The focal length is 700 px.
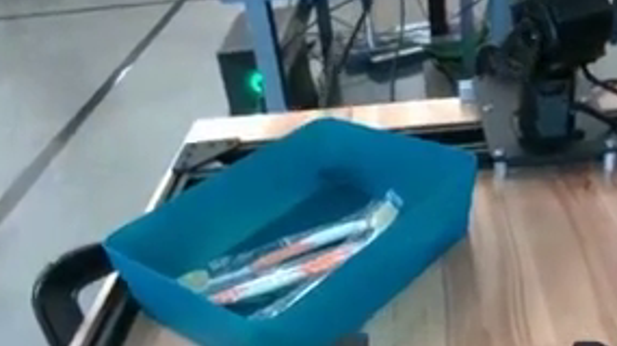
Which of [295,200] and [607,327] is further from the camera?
[295,200]

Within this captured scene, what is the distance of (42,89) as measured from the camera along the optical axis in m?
3.879

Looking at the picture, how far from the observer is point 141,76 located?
3835 mm

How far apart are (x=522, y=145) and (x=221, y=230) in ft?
0.994

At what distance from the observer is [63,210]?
105.73 inches

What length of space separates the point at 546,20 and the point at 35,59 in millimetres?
4135

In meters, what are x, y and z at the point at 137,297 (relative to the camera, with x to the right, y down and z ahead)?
(-0.131, 0.098, 0.559)

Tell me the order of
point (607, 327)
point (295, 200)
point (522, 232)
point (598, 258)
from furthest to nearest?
point (295, 200) > point (522, 232) > point (598, 258) > point (607, 327)

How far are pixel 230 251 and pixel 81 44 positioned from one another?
4.124 m

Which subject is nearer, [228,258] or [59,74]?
[228,258]

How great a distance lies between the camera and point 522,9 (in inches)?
24.75

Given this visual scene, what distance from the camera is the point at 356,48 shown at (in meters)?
2.806

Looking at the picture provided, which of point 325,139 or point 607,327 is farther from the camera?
point 325,139

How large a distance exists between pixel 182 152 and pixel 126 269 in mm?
264

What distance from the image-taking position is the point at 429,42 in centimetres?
285.0

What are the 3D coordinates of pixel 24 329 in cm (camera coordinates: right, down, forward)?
(-79.4, 44.9, 206.4)

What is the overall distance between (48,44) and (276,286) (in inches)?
171.21

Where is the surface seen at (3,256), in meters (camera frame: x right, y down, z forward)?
(-0.999, 0.284, 2.455)

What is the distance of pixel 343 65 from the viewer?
2772 millimetres

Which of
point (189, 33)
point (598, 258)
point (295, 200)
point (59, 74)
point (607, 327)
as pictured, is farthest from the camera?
point (189, 33)

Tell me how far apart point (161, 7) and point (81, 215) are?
2677 millimetres

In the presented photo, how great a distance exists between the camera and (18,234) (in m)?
2.576

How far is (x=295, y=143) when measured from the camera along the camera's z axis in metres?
0.675
